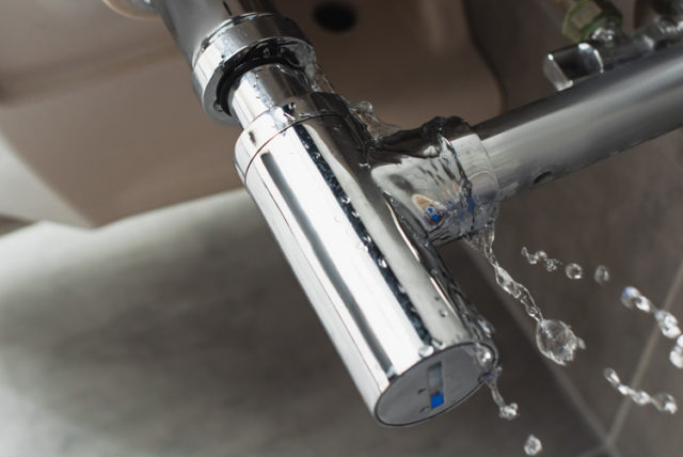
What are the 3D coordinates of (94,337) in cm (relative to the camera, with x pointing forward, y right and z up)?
(85, -19, -9)

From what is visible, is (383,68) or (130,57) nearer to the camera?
(130,57)

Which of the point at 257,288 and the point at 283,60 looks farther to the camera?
the point at 257,288

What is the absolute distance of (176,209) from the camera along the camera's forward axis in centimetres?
93

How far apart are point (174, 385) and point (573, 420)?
30cm

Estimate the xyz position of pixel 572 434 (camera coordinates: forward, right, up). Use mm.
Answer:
(826, 173, -153)

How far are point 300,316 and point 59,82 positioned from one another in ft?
1.09

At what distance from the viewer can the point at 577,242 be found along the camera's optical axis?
75cm

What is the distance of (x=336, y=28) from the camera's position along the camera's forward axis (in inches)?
29.8

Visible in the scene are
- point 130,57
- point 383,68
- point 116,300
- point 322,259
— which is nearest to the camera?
point 322,259

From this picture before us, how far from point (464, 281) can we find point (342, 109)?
1.56ft

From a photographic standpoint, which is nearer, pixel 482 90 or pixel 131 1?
pixel 131 1

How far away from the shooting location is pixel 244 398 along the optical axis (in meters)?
0.83

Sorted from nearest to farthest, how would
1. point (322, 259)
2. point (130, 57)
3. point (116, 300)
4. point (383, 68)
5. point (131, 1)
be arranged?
point (322, 259), point (131, 1), point (130, 57), point (383, 68), point (116, 300)

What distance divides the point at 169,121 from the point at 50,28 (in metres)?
0.11

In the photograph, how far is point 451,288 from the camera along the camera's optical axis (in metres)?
0.40

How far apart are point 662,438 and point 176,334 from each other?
367 mm

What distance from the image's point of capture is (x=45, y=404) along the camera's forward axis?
2.68 feet

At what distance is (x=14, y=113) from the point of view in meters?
0.59

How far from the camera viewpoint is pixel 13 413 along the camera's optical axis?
0.81 meters

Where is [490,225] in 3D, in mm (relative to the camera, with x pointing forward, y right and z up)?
(471, 64, 1)

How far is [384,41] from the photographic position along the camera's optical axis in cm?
75

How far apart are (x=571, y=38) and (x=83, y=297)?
1.49ft
